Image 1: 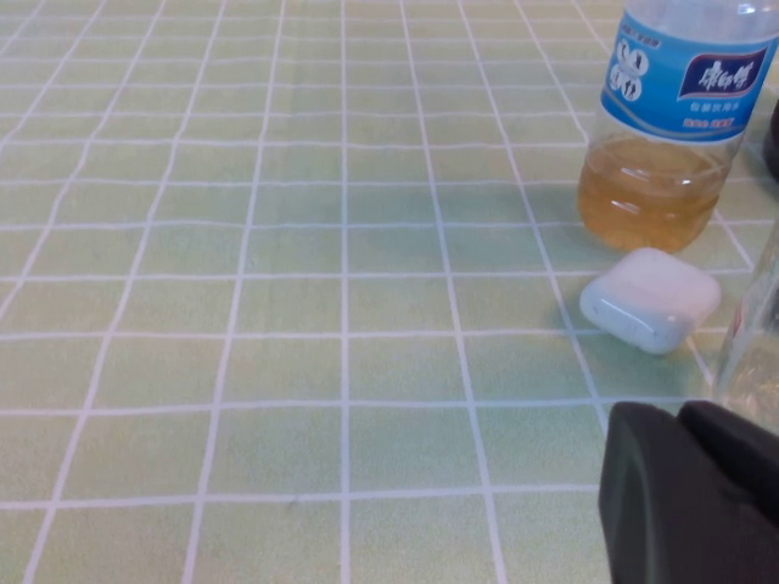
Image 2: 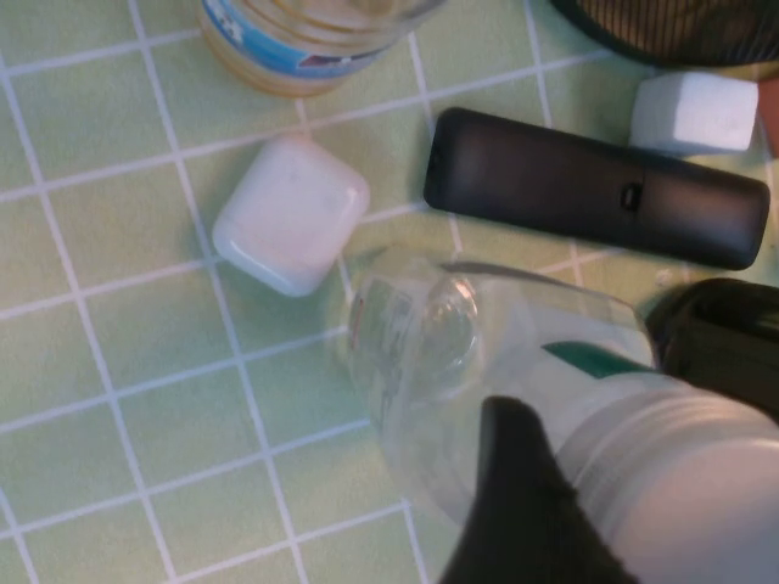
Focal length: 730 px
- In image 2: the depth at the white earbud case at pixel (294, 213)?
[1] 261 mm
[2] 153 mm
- 1
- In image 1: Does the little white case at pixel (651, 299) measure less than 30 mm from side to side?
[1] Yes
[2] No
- 2
